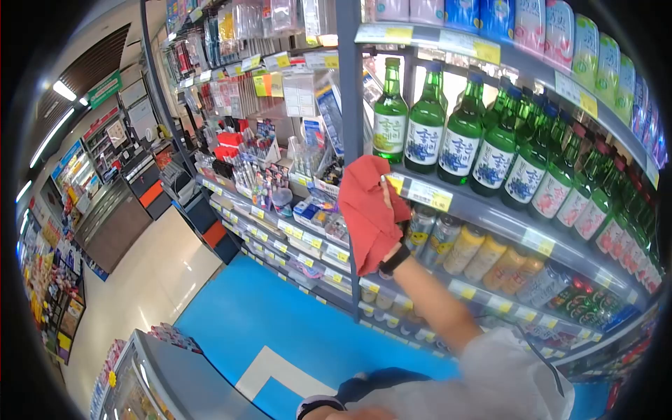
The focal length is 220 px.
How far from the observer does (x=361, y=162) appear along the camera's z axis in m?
0.40

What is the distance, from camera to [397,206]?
0.43 metres

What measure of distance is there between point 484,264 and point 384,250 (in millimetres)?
298

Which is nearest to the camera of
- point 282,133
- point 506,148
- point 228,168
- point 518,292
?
point 506,148

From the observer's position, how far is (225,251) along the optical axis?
1.70m

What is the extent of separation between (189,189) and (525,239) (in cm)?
168.1

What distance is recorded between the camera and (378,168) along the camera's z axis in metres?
0.40

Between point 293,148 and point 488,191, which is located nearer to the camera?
point 488,191

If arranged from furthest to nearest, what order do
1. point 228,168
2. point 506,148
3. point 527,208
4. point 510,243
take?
point 228,168
point 510,243
point 527,208
point 506,148

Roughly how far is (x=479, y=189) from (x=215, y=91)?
98.5 cm

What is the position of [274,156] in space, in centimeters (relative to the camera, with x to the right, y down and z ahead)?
(-32.7, -27.6, 90.9)

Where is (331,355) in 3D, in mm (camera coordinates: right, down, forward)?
(-116, 1048, 1388)

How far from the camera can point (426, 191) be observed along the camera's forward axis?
385mm

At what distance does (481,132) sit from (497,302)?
488mm

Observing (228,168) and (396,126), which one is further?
(228,168)

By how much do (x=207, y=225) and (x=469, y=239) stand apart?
170.9 centimetres

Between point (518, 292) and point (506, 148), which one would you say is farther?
point (518, 292)

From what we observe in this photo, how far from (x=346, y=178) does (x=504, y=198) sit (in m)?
0.31

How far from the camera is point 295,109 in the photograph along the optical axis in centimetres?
53.0

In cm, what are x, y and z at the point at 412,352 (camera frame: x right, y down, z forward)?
(45.8, 93.4, 122.8)

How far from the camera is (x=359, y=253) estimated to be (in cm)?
42.8

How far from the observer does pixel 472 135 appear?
0.29m

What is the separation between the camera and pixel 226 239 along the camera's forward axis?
1658 mm
